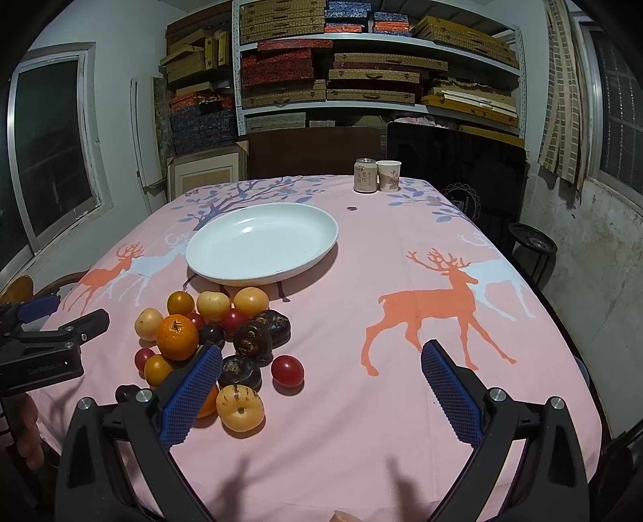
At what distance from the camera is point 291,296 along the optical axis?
1.047 ft

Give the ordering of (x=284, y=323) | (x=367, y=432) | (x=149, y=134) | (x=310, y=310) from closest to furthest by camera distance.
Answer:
(x=367, y=432)
(x=284, y=323)
(x=310, y=310)
(x=149, y=134)

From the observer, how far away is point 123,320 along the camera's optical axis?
0.886 feet

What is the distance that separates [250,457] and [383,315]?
0.209 meters

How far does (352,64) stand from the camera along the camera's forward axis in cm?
107.1

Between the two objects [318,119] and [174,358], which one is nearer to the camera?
[174,358]

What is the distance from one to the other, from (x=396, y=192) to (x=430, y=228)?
0.775 ft

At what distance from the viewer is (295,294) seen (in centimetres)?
32.1

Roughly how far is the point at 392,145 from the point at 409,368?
4.403 ft

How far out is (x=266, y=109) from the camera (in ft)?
4.154

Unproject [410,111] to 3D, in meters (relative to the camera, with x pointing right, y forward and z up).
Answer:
(0.532, 1.214, 0.998)

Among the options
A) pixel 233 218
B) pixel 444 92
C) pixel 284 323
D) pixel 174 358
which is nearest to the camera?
pixel 174 358

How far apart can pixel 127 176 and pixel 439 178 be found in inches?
77.46

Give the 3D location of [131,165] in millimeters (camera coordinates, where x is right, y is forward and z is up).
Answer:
(-1256, 1135, 708)

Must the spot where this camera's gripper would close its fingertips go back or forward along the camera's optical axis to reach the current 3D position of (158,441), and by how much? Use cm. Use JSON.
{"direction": "back", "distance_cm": 8.8}

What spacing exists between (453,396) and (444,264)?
328 millimetres

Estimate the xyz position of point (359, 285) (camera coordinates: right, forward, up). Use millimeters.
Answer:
(49, 331, -16)

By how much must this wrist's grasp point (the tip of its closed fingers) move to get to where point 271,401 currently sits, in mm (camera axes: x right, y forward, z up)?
(-48, 69, -78)

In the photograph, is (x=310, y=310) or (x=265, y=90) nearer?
(x=310, y=310)

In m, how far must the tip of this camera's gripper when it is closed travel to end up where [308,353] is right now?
0.125

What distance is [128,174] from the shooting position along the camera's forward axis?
3.728 ft

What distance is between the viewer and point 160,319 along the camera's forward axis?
0.249 m

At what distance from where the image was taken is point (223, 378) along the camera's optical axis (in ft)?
0.642

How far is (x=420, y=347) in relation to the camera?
0.240 meters

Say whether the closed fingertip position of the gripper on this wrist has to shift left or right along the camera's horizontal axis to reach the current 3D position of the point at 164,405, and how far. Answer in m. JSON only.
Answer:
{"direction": "left", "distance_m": 0.050}

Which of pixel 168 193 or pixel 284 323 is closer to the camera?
pixel 284 323

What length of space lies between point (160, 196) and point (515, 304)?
79.05 inches
